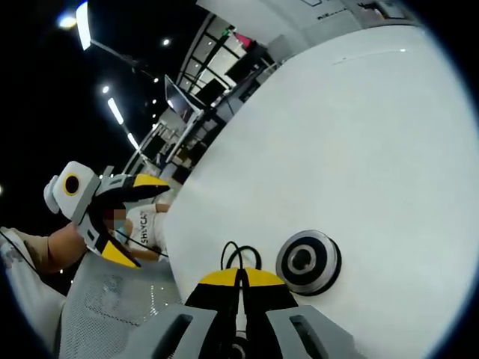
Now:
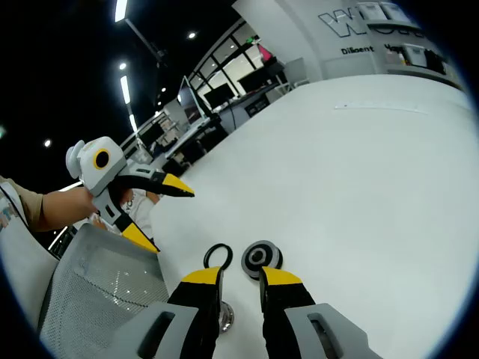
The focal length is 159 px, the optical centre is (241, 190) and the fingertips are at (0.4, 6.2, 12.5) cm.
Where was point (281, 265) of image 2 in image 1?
[340, 266]
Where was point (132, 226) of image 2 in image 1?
[108, 245]
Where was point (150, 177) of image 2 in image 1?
[122, 185]
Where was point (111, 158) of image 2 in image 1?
[81, 180]
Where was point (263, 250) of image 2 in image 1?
[310, 247]
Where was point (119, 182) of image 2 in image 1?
[98, 203]
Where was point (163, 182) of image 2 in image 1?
[134, 185]
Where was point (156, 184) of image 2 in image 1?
[128, 189]
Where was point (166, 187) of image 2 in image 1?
[139, 188]
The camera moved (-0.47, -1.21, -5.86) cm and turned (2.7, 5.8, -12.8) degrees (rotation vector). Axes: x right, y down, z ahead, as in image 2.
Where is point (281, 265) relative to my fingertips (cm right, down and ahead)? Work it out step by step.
Match in image 1: (340, 266)
Lens distortion: too large to triangulate
Depth ≈ 15.0 cm
Right of the camera ≈ 4.2 cm
Down from the camera ≈ 8.0 cm
Offset = (right, down, depth) − fingertips = (4.2, 8.0, 15.0) − (0.4, 6.2, 12.5) = (3.8, 1.8, 2.5) cm
Would closing now pinch that exact spot? no
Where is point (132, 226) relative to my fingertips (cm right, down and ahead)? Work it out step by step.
Match in image 1: (108, 245)
Lens distortion: too large to triangulate
Depth ≈ 15.4 cm
Right of the camera ≈ -13.1 cm
Down from the camera ≈ 4.3 cm
Offset = (right, down, depth) − fingertips = (-13.1, 4.3, 15.4) − (0.4, 6.2, 12.5) = (-13.5, -1.9, 2.9) cm
Would closing now pinch that exact spot? no
